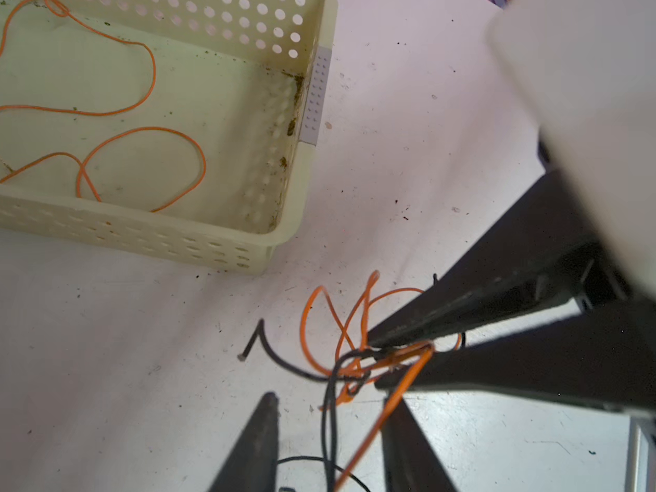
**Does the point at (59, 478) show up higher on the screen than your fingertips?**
No.

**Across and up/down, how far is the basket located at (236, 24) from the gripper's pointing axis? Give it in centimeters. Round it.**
In gripper coordinates, pointing the fingers straight at the basket located at (236, 24) calls for a shift of 8cm to the left and 9cm up.

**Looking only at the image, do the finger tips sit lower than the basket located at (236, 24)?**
Yes.

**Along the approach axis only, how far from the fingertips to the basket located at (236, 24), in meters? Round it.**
Something like 0.28m.

